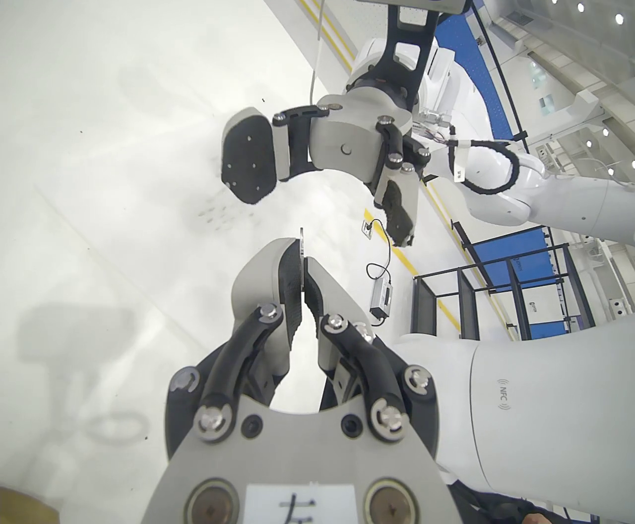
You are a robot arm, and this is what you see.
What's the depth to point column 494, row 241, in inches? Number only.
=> 156.3
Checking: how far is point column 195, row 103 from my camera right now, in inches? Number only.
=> 10.5
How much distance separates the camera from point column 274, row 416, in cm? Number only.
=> 6.0
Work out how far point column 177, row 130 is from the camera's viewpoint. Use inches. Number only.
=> 9.7
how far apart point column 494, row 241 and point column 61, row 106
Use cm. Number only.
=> 509.4
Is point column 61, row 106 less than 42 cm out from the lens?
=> Yes
